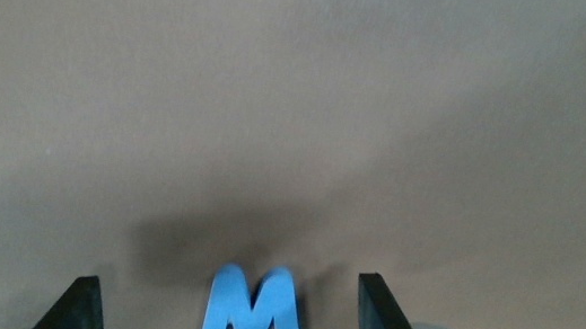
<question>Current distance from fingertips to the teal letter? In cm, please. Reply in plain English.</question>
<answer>Something like 1.5 centimeters.</answer>
